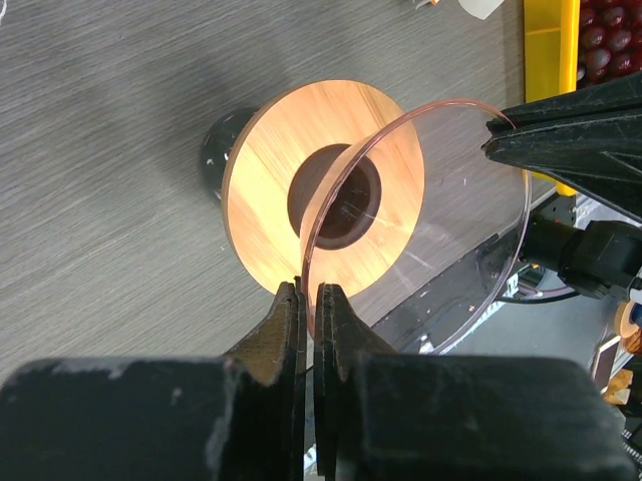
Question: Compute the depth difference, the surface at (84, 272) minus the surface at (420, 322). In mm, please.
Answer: Approx. 87 millimeters

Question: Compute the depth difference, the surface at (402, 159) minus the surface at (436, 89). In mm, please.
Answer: Approx. -209 millimeters

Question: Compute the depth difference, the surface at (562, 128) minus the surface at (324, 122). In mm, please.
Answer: Approx. -57 millimeters

